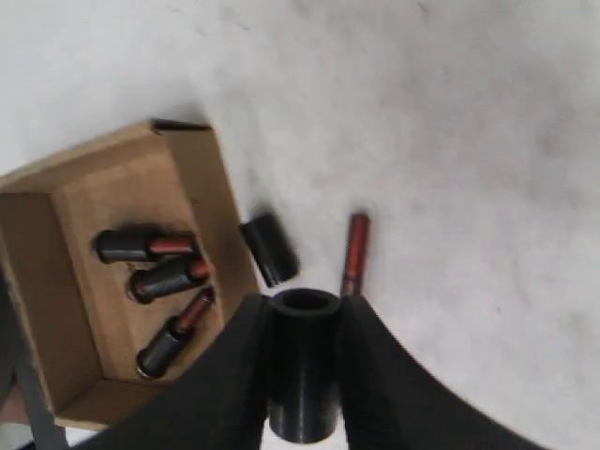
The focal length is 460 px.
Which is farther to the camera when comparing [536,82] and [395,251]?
[395,251]

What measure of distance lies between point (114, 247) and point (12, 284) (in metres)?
0.076

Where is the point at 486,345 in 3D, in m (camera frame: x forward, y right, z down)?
(0.198, 0.078, 0.060)

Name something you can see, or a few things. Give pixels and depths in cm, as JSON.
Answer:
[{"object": "box", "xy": [102, 202], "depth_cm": 29.0}, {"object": "loose bolt", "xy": [354, 253], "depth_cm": 20.9}, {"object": "loose sleeve", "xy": [270, 249], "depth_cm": 22.4}, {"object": "black sleeve", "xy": [302, 376], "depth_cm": 10.8}]

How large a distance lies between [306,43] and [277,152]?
5.2 centimetres

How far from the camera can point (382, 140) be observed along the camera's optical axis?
201 mm

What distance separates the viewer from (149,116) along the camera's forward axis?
260mm

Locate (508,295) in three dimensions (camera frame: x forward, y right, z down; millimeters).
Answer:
(190, 85, 37)

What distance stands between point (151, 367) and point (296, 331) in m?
0.199

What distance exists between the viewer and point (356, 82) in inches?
7.89

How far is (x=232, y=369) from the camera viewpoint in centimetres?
8.1

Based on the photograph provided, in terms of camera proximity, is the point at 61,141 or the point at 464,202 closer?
the point at 464,202

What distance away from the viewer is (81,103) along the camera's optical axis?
0.283 m

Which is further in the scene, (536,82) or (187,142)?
(187,142)

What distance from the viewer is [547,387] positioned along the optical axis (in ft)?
0.622

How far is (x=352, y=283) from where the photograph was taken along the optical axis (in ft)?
0.695

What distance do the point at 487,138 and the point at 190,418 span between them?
156mm

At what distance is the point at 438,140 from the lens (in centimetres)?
19.0
